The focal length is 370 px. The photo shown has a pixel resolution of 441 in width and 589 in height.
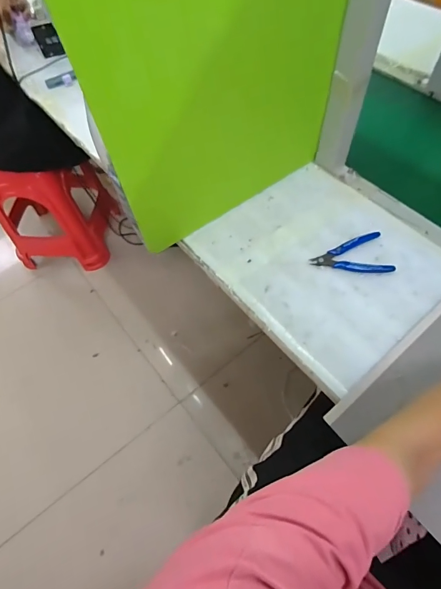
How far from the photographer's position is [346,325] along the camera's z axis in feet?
1.712

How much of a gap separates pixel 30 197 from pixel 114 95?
1098mm

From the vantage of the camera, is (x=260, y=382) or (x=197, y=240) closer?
(x=197, y=240)

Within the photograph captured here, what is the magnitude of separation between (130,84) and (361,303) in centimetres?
41.8

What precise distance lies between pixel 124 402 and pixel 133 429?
104 millimetres

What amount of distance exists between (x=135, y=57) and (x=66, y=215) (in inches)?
43.05

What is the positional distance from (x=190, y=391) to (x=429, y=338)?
918 millimetres

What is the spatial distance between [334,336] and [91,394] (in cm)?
107.7

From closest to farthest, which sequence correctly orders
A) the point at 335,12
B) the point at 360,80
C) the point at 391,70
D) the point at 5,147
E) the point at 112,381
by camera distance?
the point at 335,12 → the point at 360,80 → the point at 391,70 → the point at 5,147 → the point at 112,381

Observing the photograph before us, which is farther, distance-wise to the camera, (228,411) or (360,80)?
(228,411)

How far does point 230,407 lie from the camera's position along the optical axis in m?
1.264

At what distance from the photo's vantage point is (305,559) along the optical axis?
217 millimetres

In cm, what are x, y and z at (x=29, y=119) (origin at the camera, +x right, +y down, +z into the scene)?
(-57.4, -52.7, 110.0)

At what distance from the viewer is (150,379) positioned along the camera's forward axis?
1322mm

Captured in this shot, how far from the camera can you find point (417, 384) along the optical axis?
0.474 metres

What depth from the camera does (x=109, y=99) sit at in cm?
39.4

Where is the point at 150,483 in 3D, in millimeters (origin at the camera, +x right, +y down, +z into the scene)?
(-218, 585, 1133)

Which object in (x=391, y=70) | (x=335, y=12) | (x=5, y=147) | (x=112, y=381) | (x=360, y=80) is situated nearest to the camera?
(x=335, y=12)

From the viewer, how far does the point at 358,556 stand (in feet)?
0.806

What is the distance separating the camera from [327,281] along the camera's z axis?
1.844ft

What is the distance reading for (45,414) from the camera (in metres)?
1.293

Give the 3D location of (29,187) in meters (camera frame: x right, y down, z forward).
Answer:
(-0.675, -0.378, 1.289)

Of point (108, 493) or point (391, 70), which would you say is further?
point (108, 493)
